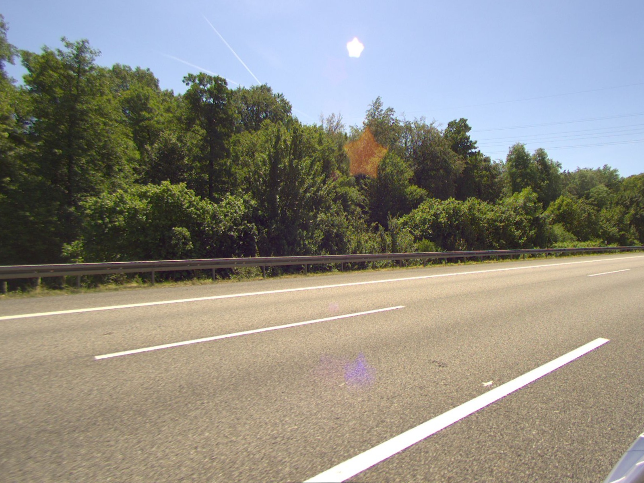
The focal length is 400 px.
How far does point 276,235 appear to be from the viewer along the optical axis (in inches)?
774

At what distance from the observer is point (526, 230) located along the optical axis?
3671cm

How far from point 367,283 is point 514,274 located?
6.78 metres

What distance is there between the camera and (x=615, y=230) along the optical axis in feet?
167

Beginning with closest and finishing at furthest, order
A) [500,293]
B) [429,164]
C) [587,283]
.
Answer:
[500,293], [587,283], [429,164]

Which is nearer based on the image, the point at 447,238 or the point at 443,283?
the point at 443,283

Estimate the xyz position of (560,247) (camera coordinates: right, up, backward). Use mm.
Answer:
(19351, -492, -31886)

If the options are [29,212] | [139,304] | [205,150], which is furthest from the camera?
[205,150]

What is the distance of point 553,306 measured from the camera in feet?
27.7

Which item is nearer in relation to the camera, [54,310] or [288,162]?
[54,310]

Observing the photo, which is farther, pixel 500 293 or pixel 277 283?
pixel 277 283

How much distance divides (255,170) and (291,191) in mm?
2163

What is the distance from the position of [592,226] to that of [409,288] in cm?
4429

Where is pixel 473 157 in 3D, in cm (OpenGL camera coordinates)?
(2784, 1489, -7272)

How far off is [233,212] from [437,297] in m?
11.9

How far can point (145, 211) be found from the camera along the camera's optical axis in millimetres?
16902

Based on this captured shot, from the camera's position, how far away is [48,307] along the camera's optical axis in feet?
27.7

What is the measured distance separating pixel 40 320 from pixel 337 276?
9.66m

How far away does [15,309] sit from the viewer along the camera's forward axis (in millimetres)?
8296

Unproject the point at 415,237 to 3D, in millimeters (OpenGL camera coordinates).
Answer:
(6760, 264, -28742)

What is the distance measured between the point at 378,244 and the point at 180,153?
69.7ft

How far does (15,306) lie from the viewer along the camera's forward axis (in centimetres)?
860

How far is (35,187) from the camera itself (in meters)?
27.0
